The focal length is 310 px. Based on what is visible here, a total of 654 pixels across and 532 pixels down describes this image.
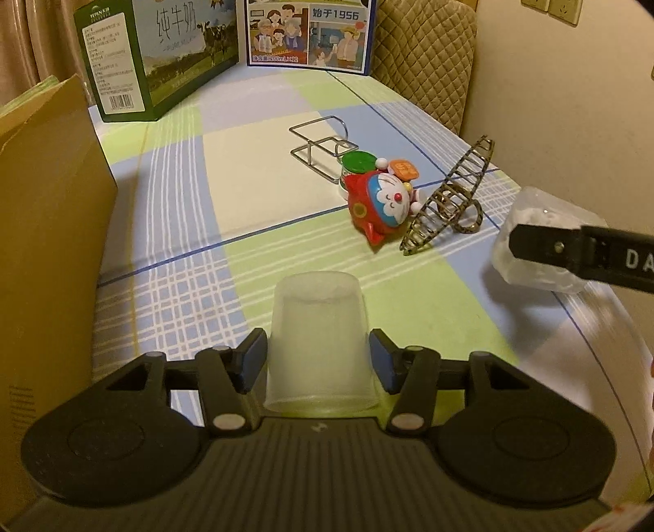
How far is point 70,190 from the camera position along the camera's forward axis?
0.519 feet

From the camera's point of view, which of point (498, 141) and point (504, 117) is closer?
point (504, 117)

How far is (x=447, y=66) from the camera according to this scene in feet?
1.965

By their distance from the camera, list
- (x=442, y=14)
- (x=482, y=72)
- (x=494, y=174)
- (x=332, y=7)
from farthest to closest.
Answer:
(x=482, y=72)
(x=442, y=14)
(x=332, y=7)
(x=494, y=174)

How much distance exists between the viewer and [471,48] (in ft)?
1.894

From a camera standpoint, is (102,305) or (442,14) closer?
(102,305)

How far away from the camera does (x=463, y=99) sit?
68.3 cm

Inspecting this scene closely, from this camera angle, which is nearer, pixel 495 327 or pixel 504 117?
pixel 495 327

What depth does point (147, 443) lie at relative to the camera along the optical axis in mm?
47

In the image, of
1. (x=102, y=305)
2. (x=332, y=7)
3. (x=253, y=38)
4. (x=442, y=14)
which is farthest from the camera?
(x=442, y=14)

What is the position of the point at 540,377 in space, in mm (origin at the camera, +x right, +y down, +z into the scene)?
(149, 79, 154)

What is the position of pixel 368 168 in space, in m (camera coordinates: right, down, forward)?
(0.038, -0.071, 0.227)

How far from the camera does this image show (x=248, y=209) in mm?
239

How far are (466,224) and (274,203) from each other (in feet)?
0.536

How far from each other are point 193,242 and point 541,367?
268 millimetres

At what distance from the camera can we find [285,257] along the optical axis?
0.212 m

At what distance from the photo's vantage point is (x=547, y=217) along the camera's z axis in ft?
0.442

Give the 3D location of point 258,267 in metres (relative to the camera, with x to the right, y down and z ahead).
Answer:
(-0.041, 0.005, 0.205)

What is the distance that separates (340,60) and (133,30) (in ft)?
1.108

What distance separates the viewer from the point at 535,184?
0.658 m

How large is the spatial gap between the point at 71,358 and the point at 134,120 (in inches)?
14.02

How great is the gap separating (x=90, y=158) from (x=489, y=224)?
1.153 ft

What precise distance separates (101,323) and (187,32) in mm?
411
